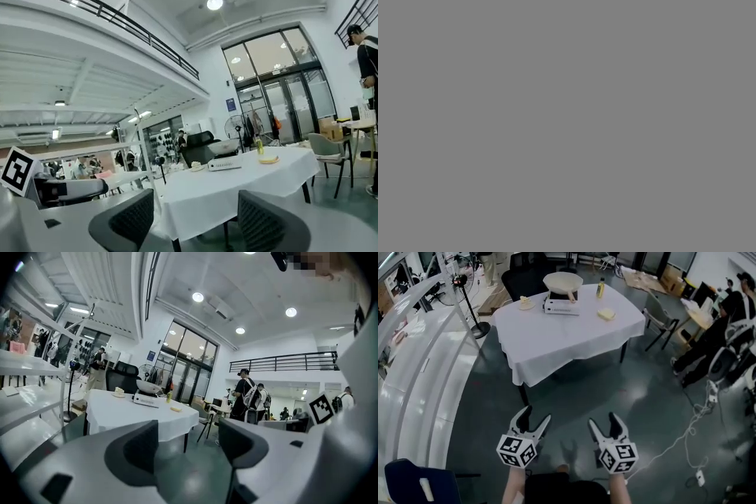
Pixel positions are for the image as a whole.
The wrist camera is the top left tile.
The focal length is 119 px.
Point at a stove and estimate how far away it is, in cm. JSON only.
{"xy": [224, 163], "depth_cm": 89.7}
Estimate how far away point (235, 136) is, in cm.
397.2
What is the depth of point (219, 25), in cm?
389.1
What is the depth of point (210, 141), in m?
1.50
